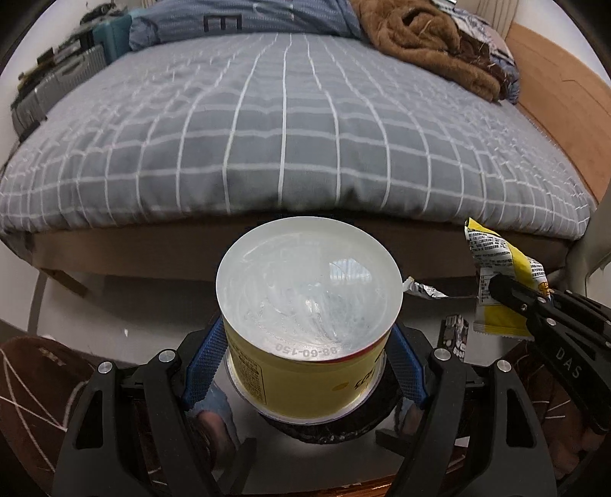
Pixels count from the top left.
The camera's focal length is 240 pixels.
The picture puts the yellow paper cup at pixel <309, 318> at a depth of 69 millimetres.
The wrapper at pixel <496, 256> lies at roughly 124 millimetres from the camera.
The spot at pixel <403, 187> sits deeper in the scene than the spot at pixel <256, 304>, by 130 millimetres.
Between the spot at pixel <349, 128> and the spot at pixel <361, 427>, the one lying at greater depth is the spot at pixel <361, 427>.
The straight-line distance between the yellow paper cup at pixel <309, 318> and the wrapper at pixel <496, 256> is 146 millimetres.
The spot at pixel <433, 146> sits 209 millimetres from the camera.
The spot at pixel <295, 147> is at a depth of 189 millimetres.
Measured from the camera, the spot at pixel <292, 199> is 192 millimetres away.
